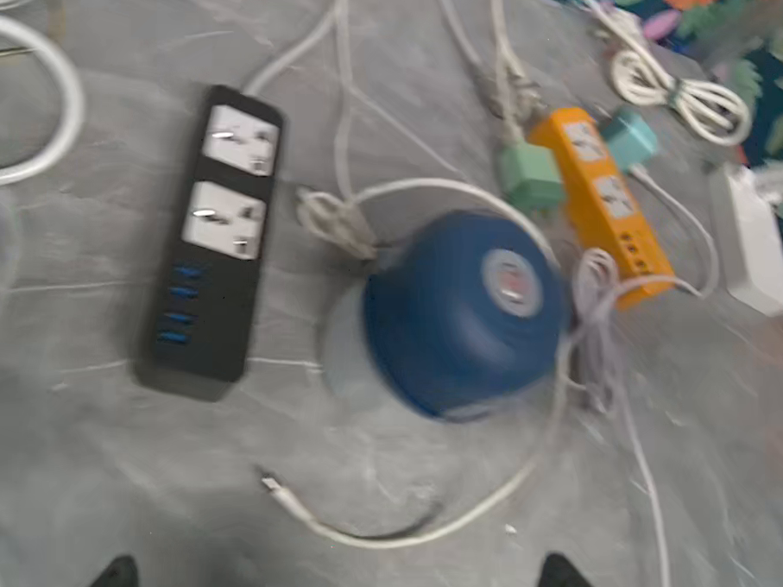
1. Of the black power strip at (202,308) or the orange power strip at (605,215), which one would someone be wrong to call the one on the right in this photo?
The black power strip.
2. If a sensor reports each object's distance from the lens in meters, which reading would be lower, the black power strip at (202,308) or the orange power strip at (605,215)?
The black power strip.
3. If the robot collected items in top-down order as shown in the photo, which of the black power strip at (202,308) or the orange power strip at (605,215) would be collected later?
The black power strip.
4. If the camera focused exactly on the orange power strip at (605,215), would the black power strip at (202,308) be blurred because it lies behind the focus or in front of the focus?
In front of the focus.
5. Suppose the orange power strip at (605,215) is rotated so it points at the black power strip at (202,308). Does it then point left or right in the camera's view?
Left.
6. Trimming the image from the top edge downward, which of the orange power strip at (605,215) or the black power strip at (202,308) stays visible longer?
The black power strip.
